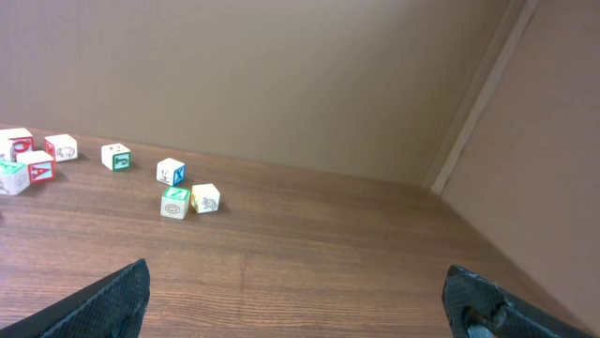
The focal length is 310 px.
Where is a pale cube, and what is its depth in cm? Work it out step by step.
Pixel: (204, 192)
Edges: (205, 184), (205, 211)
Size in pixels = 211 - 184 = 27 px
True size ~ 3.9 cm
Depth = focal length * true size / size in pixels = 310 * 3.9 / 27 = 44.8 cm
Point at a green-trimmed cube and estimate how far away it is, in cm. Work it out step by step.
Pixel: (15, 173)
Edges: (14, 194), (15, 162)
Size in pixels = sqrt((15 - 14)**2 + (194 - 162)**2) = 32 px
True size ~ 4.0 cm
Depth = focal length * true size / size in pixels = 310 * 4.0 / 32 = 38.8 cm
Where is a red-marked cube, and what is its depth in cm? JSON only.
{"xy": [38, 161], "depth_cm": 39.9}
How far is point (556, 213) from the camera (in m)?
0.50
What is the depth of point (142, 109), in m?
0.56
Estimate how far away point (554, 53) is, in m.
0.55
